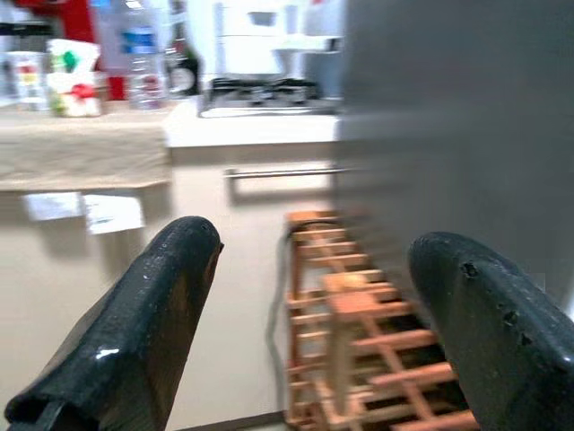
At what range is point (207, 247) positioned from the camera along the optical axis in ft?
0.31

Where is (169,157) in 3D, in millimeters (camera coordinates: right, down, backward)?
(-175, -81, -544)

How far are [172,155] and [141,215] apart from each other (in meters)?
0.10

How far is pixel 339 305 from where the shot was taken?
15.80 inches

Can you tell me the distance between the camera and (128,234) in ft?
1.94

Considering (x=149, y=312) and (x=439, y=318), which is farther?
(x=439, y=318)

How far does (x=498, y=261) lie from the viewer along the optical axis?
0.241ft

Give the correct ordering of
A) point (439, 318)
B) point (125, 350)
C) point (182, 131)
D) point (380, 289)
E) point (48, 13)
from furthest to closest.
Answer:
point (48, 13) → point (182, 131) → point (380, 289) → point (439, 318) → point (125, 350)

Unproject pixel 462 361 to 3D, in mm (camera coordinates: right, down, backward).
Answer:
(39, 33, -79)

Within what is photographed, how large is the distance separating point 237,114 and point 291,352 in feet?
1.58

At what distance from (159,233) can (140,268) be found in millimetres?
18

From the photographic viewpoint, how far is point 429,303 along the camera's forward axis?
3.71 inches

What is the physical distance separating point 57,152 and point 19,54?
0.24m

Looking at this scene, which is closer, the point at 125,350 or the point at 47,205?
the point at 125,350

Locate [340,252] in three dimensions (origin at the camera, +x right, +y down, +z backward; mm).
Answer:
(82, 62, -546)

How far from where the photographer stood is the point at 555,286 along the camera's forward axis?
0.23 metres

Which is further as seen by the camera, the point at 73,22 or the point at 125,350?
the point at 73,22

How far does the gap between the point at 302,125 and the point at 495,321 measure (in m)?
0.54

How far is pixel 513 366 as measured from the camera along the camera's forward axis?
63 millimetres

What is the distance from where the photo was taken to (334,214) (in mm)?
619

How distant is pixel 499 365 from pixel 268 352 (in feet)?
2.48

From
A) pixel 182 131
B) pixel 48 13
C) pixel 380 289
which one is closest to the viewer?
pixel 380 289

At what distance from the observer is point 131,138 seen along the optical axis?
0.52 metres
